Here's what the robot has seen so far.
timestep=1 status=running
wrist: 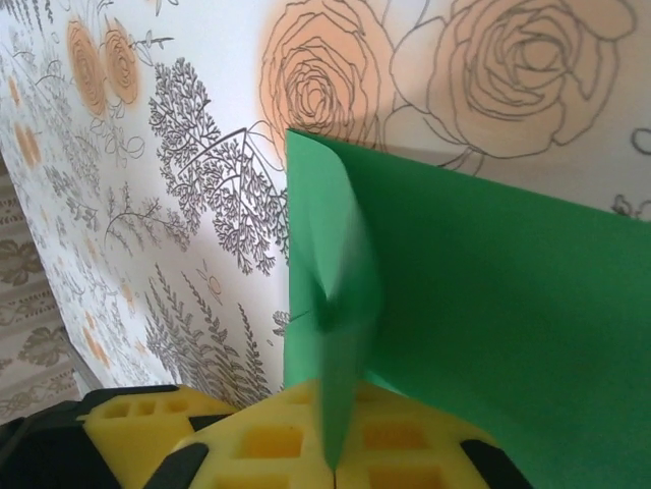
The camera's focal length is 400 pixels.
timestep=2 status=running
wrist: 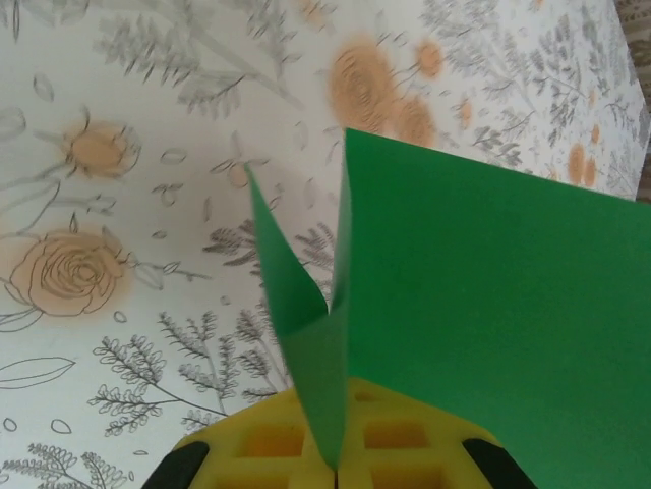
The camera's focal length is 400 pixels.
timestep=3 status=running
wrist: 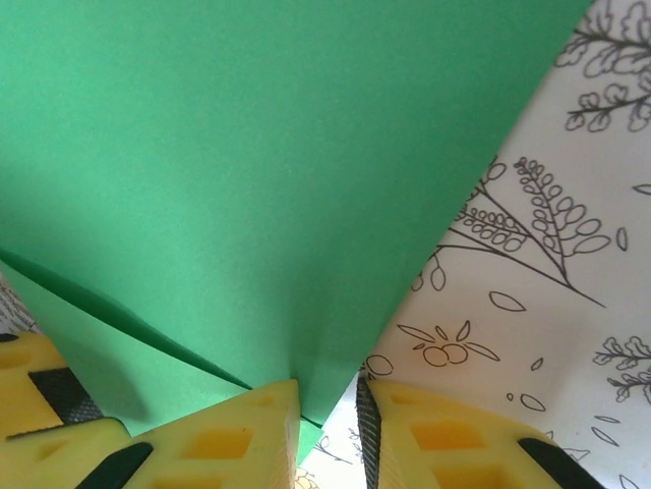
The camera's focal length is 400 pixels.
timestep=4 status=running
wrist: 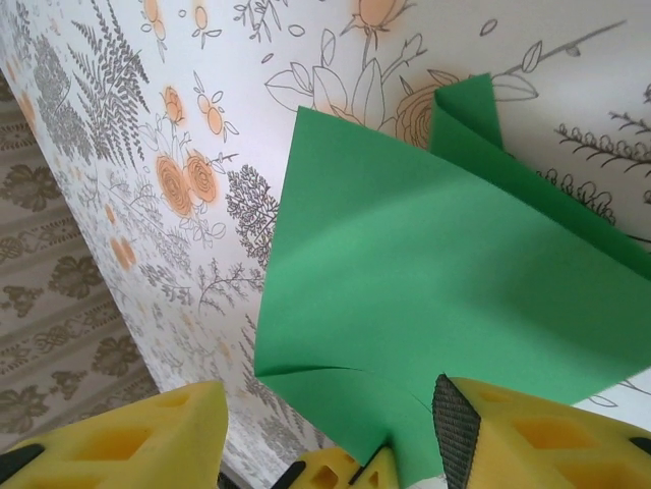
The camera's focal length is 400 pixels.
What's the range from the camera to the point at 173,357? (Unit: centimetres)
~43.5 cm
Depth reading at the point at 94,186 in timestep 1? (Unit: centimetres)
~22.4 cm
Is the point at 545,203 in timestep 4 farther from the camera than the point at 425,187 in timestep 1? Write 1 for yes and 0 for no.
1
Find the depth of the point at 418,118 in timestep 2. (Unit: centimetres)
~21.8 cm
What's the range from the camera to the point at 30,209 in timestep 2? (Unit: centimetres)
~11.2 cm
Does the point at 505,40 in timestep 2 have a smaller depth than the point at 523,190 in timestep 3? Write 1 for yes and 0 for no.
0
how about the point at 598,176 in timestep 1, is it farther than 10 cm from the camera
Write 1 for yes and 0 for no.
0
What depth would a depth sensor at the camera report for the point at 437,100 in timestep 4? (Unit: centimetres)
~10.4 cm
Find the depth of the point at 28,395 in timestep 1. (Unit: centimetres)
~60.5 cm
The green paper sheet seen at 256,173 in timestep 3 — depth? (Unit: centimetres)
~7.3 cm
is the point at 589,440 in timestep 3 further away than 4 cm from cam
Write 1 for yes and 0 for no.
1
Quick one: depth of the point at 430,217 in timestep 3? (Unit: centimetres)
~6.8 cm
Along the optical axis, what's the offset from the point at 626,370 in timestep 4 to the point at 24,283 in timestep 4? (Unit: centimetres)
~46.4 cm
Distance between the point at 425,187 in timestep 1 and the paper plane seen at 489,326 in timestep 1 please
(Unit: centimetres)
~2.6 cm
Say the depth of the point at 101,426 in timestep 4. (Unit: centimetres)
~6.8 cm
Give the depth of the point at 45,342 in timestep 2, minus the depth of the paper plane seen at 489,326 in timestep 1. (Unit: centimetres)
5.0 cm
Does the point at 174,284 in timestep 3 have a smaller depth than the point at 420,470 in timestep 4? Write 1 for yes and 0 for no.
1
